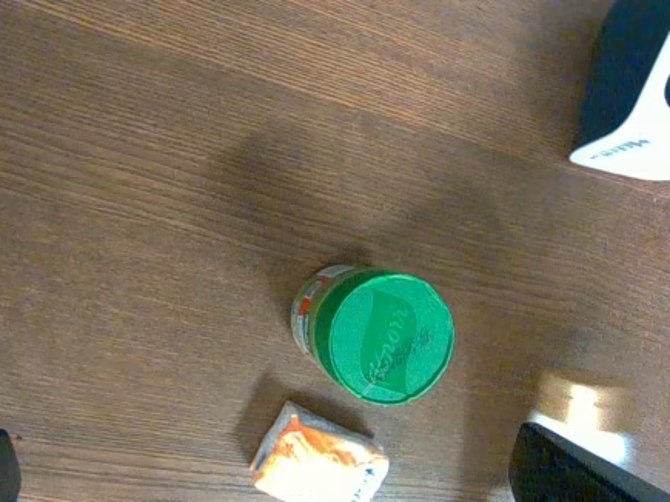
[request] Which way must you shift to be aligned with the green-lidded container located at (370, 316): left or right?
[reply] Right.
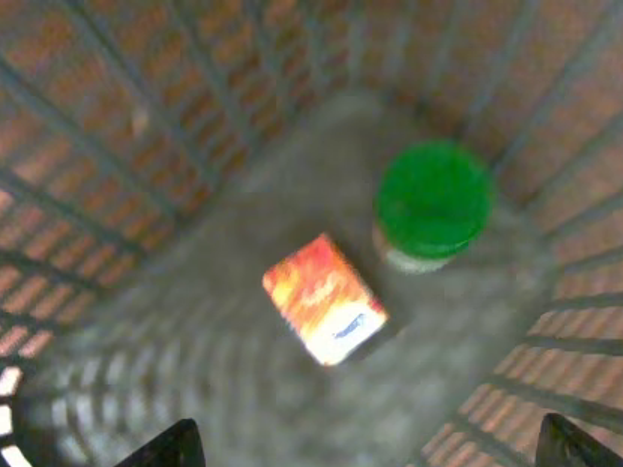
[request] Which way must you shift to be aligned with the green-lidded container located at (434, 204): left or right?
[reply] Right.
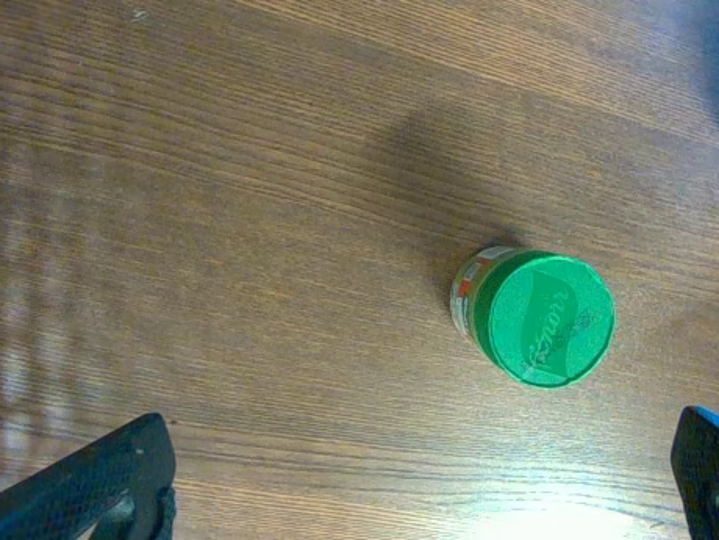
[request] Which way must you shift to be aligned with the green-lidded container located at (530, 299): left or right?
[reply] Right.
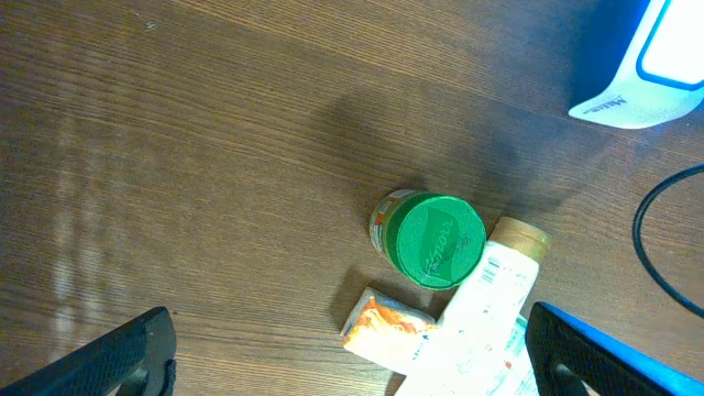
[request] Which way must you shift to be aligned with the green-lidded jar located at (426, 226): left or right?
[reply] Right.
